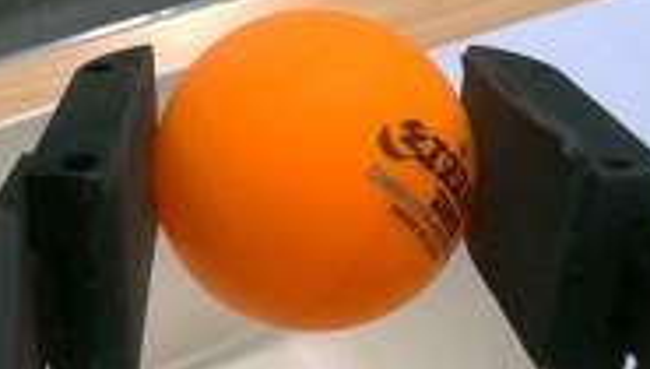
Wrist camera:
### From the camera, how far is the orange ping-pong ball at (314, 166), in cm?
9.5 centimeters

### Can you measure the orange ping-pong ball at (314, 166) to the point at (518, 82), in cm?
3.1 centimeters

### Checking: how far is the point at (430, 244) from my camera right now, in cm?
10.3 centimeters

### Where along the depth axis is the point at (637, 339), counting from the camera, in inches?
3.5 inches

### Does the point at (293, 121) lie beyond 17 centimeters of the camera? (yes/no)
no

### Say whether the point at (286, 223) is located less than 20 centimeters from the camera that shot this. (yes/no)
yes

